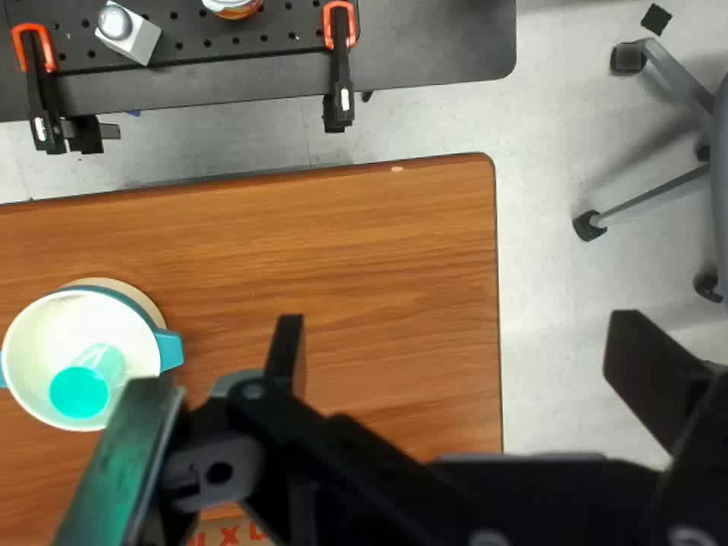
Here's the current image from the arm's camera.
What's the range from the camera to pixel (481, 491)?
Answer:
about 8.4 cm
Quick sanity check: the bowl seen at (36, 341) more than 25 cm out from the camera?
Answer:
yes
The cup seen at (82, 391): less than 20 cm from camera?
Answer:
no
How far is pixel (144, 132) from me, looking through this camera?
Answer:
about 117.4 cm
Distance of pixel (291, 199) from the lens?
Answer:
about 50.7 cm
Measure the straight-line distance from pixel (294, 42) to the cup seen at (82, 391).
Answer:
about 35.0 cm
